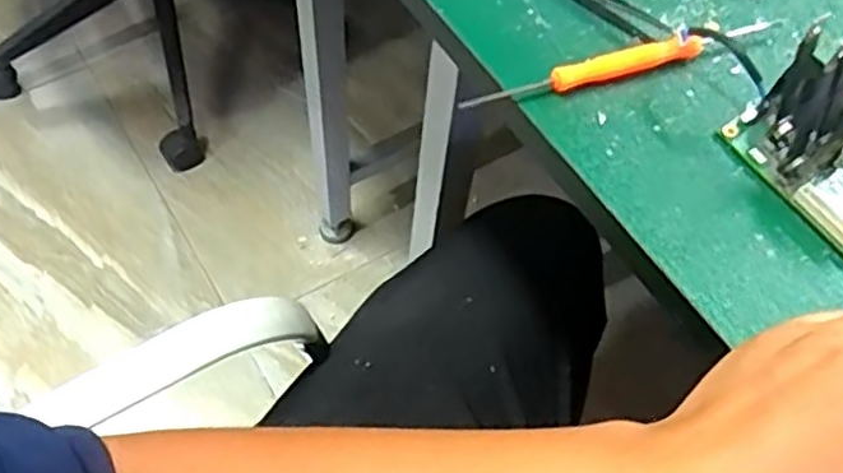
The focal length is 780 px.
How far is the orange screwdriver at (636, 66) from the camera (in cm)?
38.2
